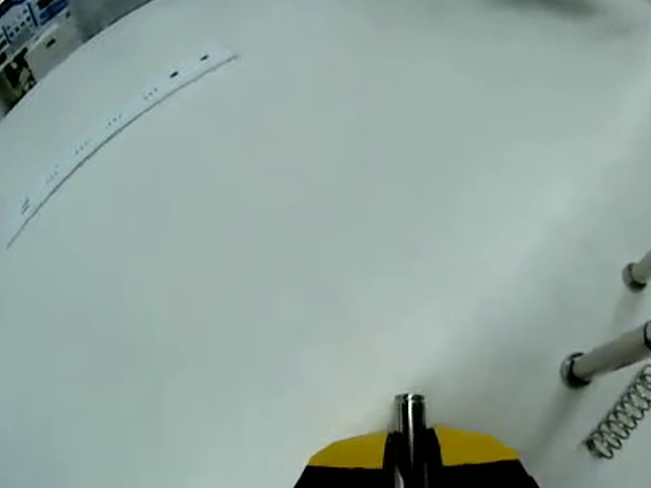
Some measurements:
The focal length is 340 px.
Prompt: What distance is the short metal pin at <407, 421> from the camera at? I need it in cm. Say it as you would aloud.
Response: Eleven centimetres.

Prompt: What distance is the surface at <476, 342> from the camera at? I need it in cm. Say it as you would aloud.
Response: Fourteen centimetres.

Prompt: What distance is the surface at <330, 164> from the camera at? I need it in cm. Say it as you would aloud.
Response: Twenty centimetres.

Prompt: What distance is the surface at <230, 63> from the camera at? I need it in cm. Say it as you would aloud.
Response: Thirty centimetres.

